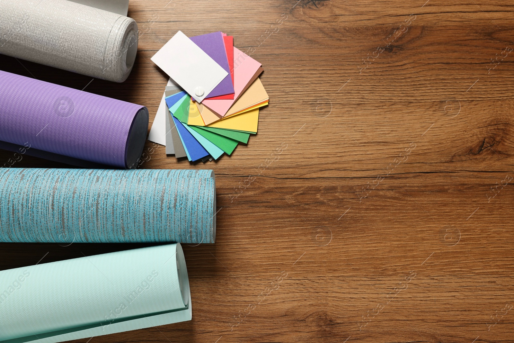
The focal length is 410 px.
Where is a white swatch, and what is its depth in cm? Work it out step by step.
Pixel: (189, 66)
Endpoints: (164, 45), (215, 86)
Size in the image = √((215 − 164)² + (86 − 45)²) = 65 px
True size ≈ 8.3 cm
Depth = focal length × true size ÷ size in the image = 410 × 8.3 ÷ 65 = 52.4 cm
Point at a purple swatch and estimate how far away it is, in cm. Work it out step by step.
Pixel: (219, 57)
Endpoints: (208, 33), (226, 93)
Size in the image = √((226 − 208)² + (93 − 33)²) = 63 px
True size ≈ 8.1 cm
Depth = focal length × true size ÷ size in the image = 410 × 8.1 ÷ 63 = 52.7 cm
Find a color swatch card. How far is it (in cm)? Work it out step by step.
Pixel: (212, 107)
Endpoints: (200, 160), (216, 32)
Size in the image = √((216 − 200)² + (160 − 32)²) = 129 px
True size ≈ 16.5 cm
Depth = focal length × true size ÷ size in the image = 410 × 16.5 ÷ 129 = 52.4 cm
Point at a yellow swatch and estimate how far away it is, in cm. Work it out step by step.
Pixel: (239, 122)
Endpoints: (208, 126), (258, 120)
Size in the image = √((258 − 208)² + (126 − 120)²) = 50 px
True size ≈ 6.5 cm
Depth = focal length × true size ÷ size in the image = 410 × 6.5 ÷ 50 = 53.3 cm
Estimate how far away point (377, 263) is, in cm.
52.8
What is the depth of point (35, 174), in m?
0.448
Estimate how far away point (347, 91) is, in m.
0.542
